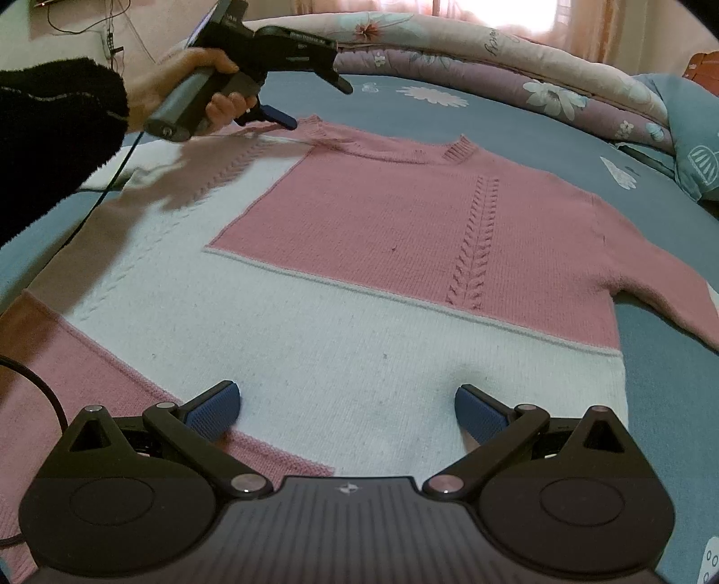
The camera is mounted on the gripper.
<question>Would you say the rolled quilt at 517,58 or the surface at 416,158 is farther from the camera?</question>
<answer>the rolled quilt at 517,58</answer>
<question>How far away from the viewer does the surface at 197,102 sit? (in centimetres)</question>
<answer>roughly 21.4cm</answer>
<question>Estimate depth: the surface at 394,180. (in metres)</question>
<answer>roughly 0.282m</answer>
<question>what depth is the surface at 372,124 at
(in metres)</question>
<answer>roughly 0.405m</answer>
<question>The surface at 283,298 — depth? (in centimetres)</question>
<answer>roughly 18.3cm</answer>
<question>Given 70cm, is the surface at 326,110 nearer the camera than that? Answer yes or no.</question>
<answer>yes</answer>
